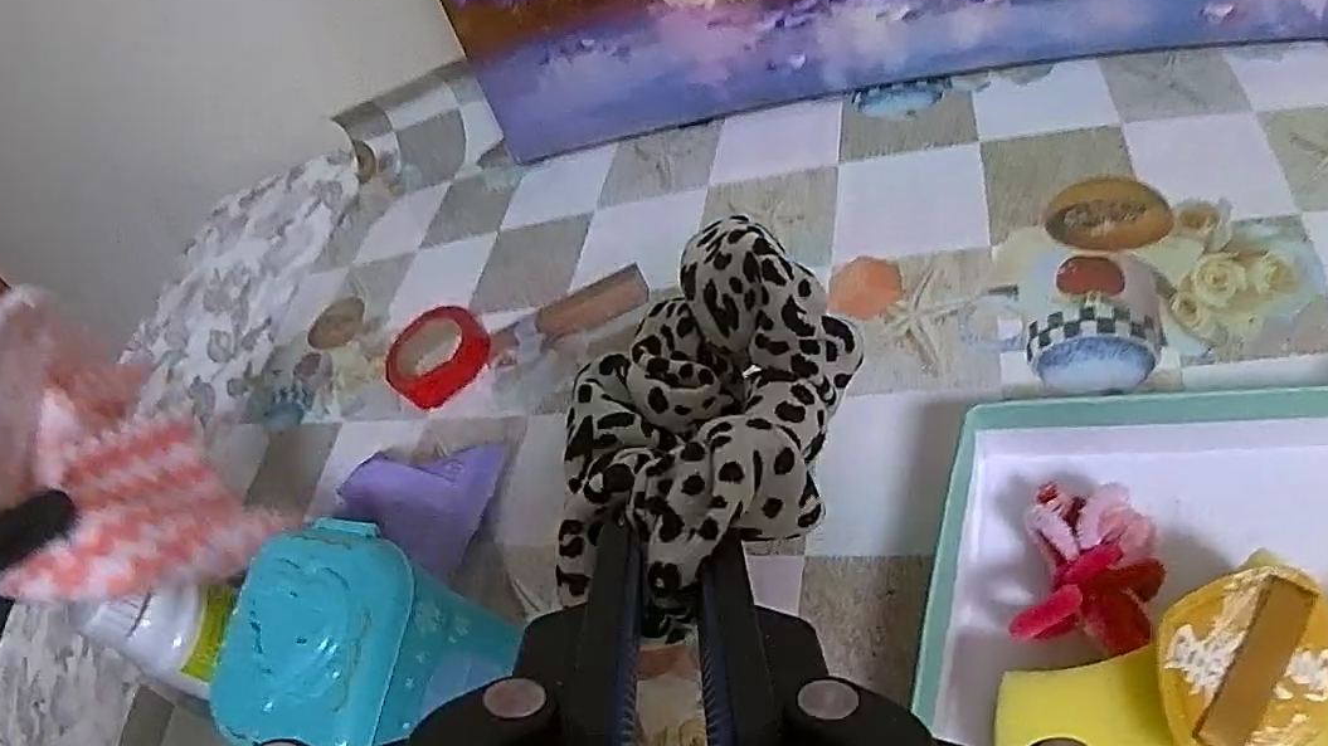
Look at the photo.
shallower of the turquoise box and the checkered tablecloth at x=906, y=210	The turquoise box
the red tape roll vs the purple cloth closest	The purple cloth
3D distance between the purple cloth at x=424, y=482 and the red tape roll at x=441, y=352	9 centimetres
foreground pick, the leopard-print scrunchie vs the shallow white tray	The leopard-print scrunchie
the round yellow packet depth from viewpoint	12 centimetres
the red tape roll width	5 centimetres
